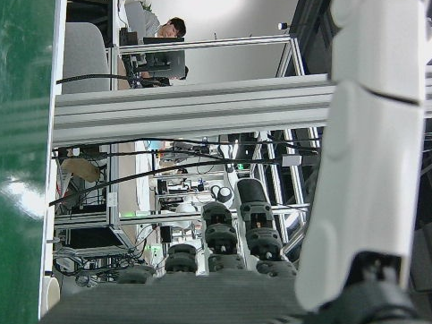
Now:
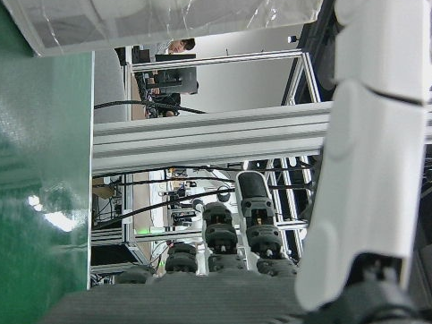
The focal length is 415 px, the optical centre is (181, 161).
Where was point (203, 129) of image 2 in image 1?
[174, 102]
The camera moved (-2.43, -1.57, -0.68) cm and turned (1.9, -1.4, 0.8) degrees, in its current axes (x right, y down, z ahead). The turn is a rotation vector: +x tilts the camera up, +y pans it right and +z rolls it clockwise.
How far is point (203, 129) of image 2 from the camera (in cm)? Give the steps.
Same point in image 1: (174, 102)
Lens distortion: small
Without the rotation = (174, 102) rotated by (-1.9, 1.4, -0.8) degrees = (183, 116)
Disparity in x = 183 - 203 = -20 px
Pixels from centre = 183 - 181 = 2 px
Depth = (focal length * move right - pixels from centre * move ahead) / disparity = (415 * (-2.43) - 2 * (-0.68)) / (-20) = (-1008.45 - (-1.36)) / (-20) = -1007.09 / (-20) = 50.4 cm
